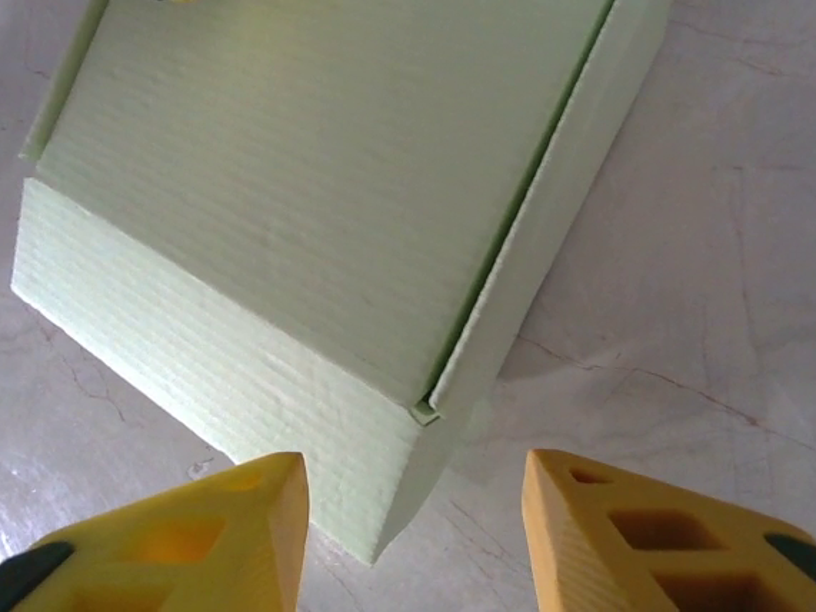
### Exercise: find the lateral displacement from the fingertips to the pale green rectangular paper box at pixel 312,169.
left 23 millimeters

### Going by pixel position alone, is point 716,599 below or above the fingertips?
below

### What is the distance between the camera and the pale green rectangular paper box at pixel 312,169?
127 millimeters

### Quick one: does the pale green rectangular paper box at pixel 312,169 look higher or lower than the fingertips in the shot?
higher

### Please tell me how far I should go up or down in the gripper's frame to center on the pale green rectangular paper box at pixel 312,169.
up 37 millimeters

